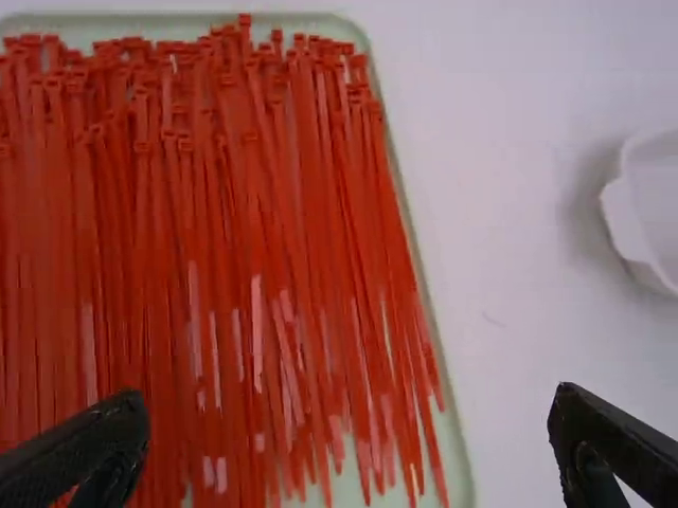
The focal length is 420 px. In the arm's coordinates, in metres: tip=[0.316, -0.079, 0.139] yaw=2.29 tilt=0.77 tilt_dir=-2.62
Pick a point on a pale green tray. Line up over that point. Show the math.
Pale green tray: pixel (78, 29)
Spot straight below the gripper: (298, 393)
Error right in the image ~ -0.157 m
Error up in the image ~ 0.236 m
Image right, in the arm's axes = (cos(yaw), sin(yaw)) = (cos(2.29), sin(2.29)) = (-0.659, 0.752)
Image up, in the arm's axes = (-sin(yaw), cos(yaw)) = (-0.752, -0.659)
Move = error right * image right + error up * image up = -0.157 * (-0.659, 0.752) + 0.236 * (-0.752, -0.659) = (-0.074, -0.274) m
Target = tip + move = (0.316, -0.079) + (-0.074, -0.274) = (0.242, -0.353) m
Length of the move = sqrt((-0.074)**2 + (-0.274)**2) = 0.284 m
Lined up to begin with (within 0.02 m)? 0.284 >= 0.02, so no
